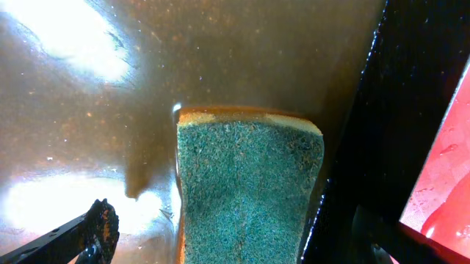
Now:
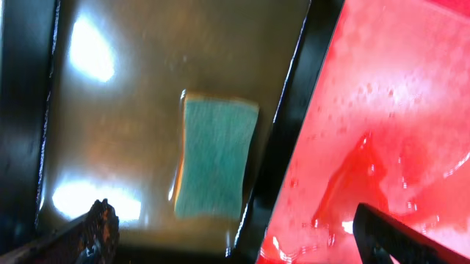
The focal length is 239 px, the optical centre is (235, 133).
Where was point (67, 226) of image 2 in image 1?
on the gripper
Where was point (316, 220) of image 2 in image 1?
out of view
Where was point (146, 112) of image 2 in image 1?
[112, 141]
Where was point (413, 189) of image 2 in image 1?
out of view
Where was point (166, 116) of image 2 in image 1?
[148, 146]
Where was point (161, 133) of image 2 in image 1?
[143, 175]
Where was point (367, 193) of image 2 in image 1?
out of view
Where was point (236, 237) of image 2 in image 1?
out of view
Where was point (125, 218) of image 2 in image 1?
out of view
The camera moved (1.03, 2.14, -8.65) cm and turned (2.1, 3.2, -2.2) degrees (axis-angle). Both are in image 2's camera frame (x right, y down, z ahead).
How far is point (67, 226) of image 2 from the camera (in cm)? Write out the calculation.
Same point in image 1: it moves with the camera, so can't triangulate
Depth ≈ 7.3 cm
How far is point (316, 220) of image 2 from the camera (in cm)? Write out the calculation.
Same point in image 1: out of view, so can't triangulate
Depth ≈ 23.9 cm
